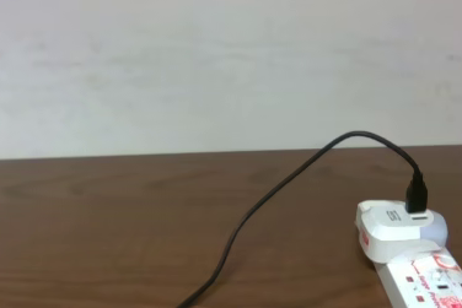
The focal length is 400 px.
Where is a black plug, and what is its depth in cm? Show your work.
Pixel: (417, 199)
Endpoints: (416, 172), (416, 212)
Apparent size = 212 - 172 = 40 px
True size ≈ 3.5 cm
Distance from the camera = focal length · true size / apparent size = 400 · 3.5 / 40 = 35.0 cm
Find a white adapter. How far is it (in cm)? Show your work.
Pixel: (433, 293)
Endpoints: (391, 304), (461, 270)
Apparent size = √((461 - 391)² + (304 - 270)²) = 78 px
True size ≈ 6.5 cm
Distance from the camera = focal length · true size / apparent size = 400 · 6.5 / 78 = 33.3 cm
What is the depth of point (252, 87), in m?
0.575
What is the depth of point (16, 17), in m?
0.521
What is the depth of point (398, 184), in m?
0.501
